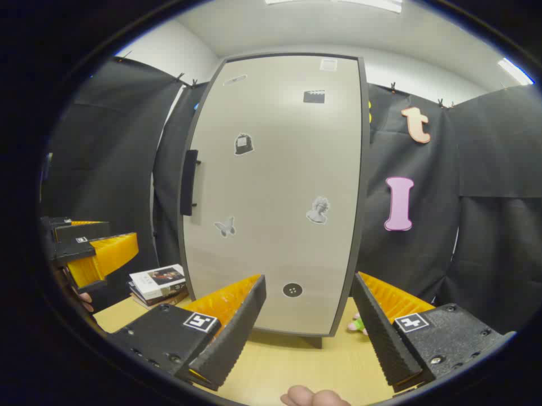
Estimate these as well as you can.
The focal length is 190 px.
(1) what's the real distance the spot at pixel 273,106 to the cabinet at 278,192
Solution: In the real scene, the spot at pixel 273,106 and the cabinet at 278,192 are separated by 213 millimeters, point to point.
(2) Measured from the camera, is the spot at pixel 184,316 farther than the cabinet at 278,192?
Solution: no
(3) What depth would a depth sensor at the camera report for the spot at pixel 273,106?
Solution: Relative to the camera, the spot at pixel 273,106 sits at a depth of 342 millimeters.
(4) So how far away from us is the spot at pixel 257,236 in this picture?
Solution: Measured from the camera, the spot at pixel 257,236 is 354 millimeters away.
(5) Distance from camera to the spot at pixel 245,129: does it exceed 100 millimeters?
Solution: yes
(6) How much depth separates the spot at pixel 318,173 from the spot at pixel 440,233?
Solution: The camera's distance to the spot at pixel 440,233 is greater than its distance to the spot at pixel 318,173 by 361 millimeters.
